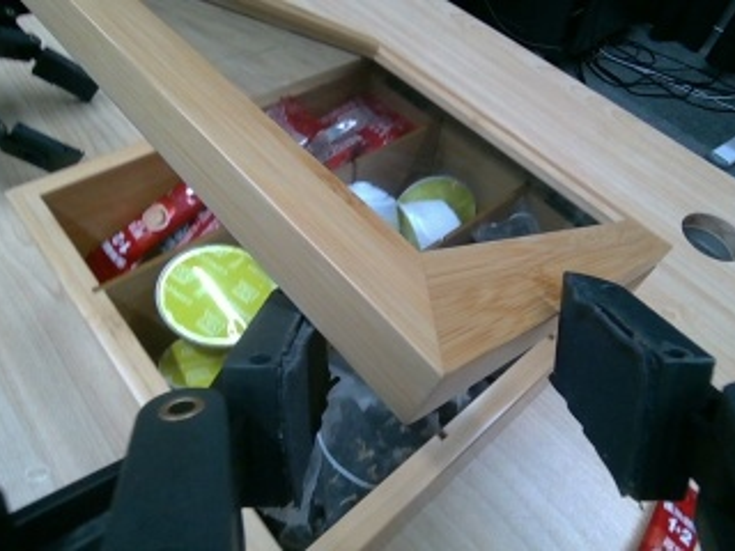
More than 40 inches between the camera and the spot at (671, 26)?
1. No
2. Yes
2. Yes
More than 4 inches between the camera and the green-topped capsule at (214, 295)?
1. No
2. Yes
2. Yes
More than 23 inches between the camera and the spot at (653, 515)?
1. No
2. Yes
1. No
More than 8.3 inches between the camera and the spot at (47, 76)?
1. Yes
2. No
1. Yes
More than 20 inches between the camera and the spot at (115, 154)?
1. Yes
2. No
2. No
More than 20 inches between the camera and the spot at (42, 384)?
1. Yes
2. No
2. No
